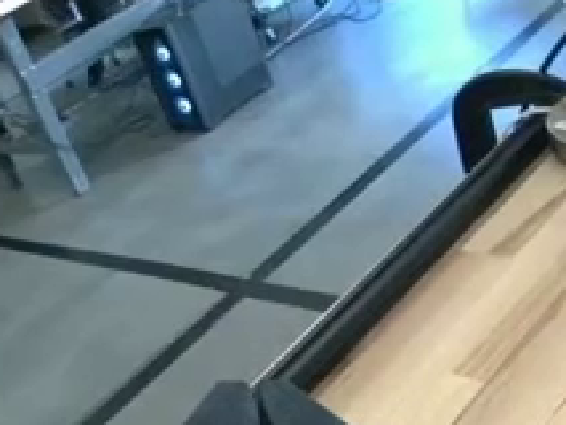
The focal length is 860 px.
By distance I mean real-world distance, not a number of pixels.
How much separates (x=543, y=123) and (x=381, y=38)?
138.86 inches

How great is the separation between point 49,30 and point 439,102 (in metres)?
1.68

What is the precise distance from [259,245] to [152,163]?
1154mm

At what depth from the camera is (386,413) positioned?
487 millimetres

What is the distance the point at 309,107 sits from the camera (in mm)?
3649

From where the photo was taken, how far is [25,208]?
3.77 m

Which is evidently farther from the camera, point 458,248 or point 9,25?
point 9,25

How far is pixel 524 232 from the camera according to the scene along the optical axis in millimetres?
608

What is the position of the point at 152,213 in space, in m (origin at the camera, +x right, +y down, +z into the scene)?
(-0.495, 0.007, 3.220)

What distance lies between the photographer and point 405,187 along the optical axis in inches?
108.01

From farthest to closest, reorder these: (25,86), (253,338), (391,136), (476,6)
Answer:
(476,6) → (25,86) → (391,136) → (253,338)

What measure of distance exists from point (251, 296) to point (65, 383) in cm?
57.6

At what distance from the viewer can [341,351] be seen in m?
0.55

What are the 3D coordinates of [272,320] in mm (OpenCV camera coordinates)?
(-33, 288, 2294)

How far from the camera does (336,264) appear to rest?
2456 millimetres

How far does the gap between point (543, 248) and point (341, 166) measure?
245.1cm

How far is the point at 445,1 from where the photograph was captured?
168.59 inches

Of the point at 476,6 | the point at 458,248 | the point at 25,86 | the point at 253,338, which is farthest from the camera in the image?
the point at 476,6

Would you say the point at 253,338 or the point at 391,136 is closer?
the point at 253,338

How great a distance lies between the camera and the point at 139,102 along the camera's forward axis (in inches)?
181.09

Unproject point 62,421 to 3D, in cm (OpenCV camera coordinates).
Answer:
(-57.5, 54.3, 216.3)

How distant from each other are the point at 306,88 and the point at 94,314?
5.405ft
